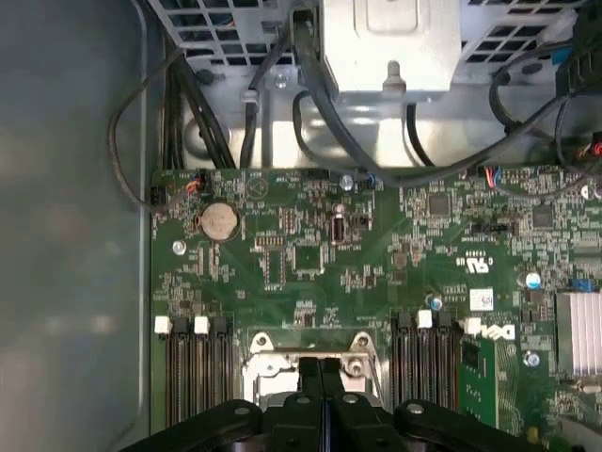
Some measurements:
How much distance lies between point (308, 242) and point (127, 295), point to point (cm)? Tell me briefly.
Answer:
Approximately 9.8 centimetres.
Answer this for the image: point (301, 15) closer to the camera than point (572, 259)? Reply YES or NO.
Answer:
YES
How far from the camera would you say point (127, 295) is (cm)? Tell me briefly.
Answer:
Estimated at 18.9 centimetres.
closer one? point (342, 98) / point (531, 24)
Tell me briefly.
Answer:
Should be point (342, 98).
